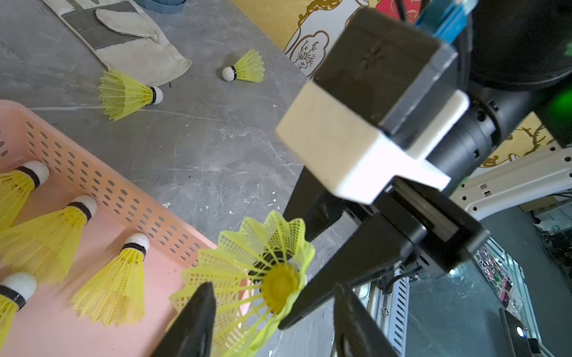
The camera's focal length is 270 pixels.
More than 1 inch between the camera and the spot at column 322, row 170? Yes
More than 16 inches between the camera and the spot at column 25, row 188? No
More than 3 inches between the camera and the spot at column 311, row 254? Yes
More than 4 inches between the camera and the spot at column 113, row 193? Yes
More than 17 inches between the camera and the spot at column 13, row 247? No
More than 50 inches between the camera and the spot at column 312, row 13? No
